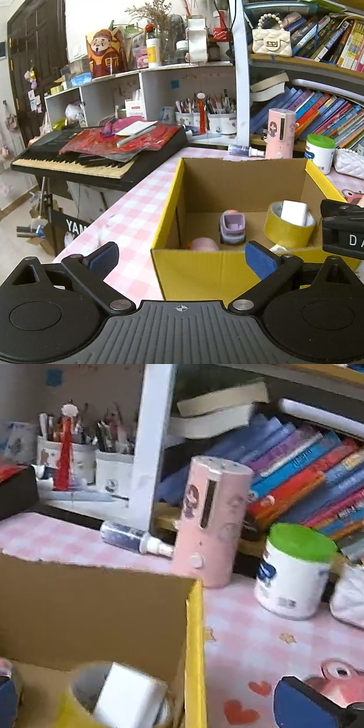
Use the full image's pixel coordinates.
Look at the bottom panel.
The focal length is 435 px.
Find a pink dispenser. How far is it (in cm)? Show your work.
Location: (214, 518)
Opposite edges: (179, 515), (242, 528)
Apparent span = sqrt((242 - 179)^2 + (528 - 515)^2) = 64 px
Actual span ≈ 8.3 cm
Depth = focal length * actual span / apparent span = 435 * 8.3 / 64 = 56.4 cm
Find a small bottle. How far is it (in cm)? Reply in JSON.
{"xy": [136, 536], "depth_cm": 64.0}
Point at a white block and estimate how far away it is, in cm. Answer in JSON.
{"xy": [130, 696], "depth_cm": 30.6}
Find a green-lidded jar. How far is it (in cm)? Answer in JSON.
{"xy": [295, 570], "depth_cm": 50.8}
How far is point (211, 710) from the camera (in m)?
0.376
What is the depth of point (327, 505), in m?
0.632
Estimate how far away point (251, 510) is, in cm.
67.7
